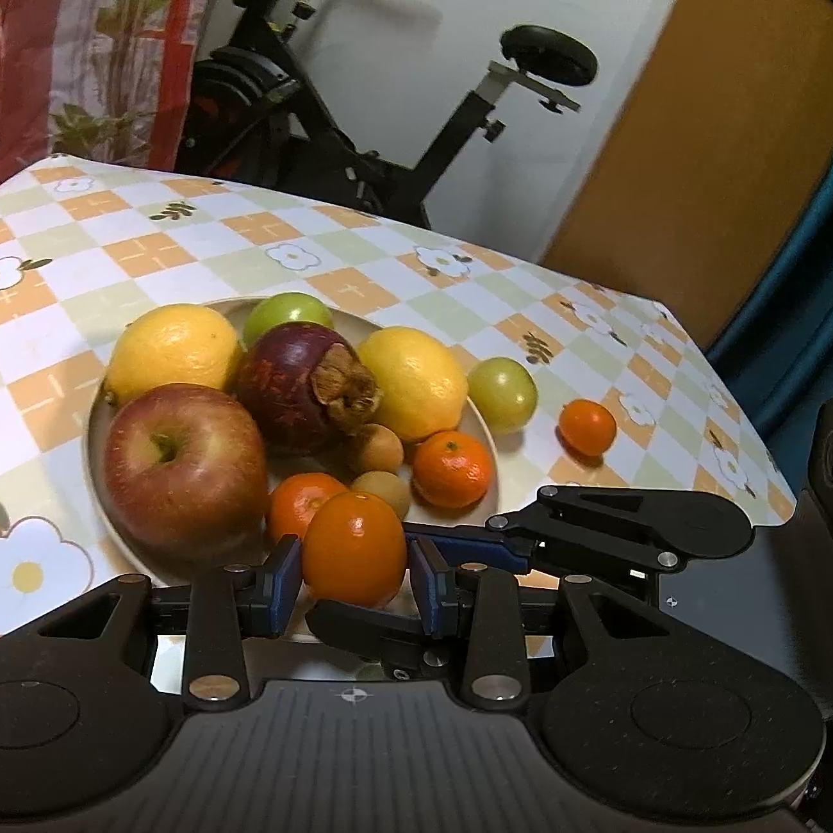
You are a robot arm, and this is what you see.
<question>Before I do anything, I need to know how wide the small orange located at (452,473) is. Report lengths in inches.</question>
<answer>roughly 1.5 in</answer>
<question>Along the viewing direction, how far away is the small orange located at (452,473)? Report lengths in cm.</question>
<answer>I'd say 21.2 cm.</answer>
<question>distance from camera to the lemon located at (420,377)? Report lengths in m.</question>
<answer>Depth: 0.221 m.</answer>
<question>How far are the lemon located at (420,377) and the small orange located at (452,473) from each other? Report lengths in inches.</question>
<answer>Roughly 1.8 in in a straight line.</answer>
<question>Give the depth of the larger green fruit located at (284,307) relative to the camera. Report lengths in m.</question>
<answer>About 0.236 m.</answer>
